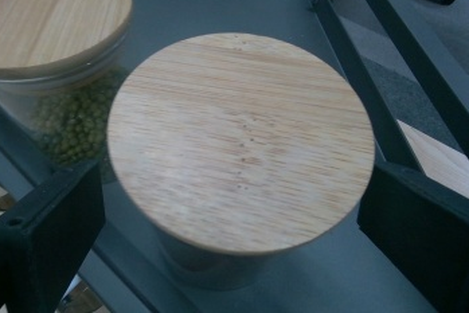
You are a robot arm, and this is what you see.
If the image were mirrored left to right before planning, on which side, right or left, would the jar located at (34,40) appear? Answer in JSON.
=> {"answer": "right"}
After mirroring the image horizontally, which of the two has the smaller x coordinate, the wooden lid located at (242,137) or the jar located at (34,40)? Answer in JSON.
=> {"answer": "the wooden lid"}
